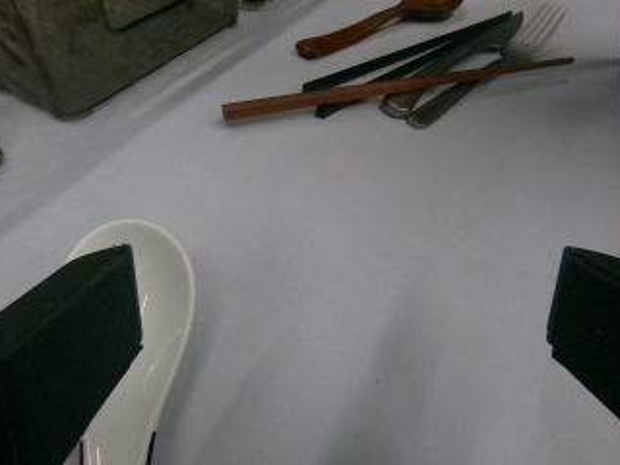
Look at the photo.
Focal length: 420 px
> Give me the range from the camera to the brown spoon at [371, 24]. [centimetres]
Approximately 30.0 cm.
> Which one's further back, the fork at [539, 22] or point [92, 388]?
The fork at [539, 22].
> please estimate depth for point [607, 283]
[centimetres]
Approximately 7.0 cm.
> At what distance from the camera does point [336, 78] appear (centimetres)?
Approximately 25.5 cm.
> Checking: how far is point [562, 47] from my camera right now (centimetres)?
Approximately 33.1 cm.
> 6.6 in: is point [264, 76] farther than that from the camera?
Yes.
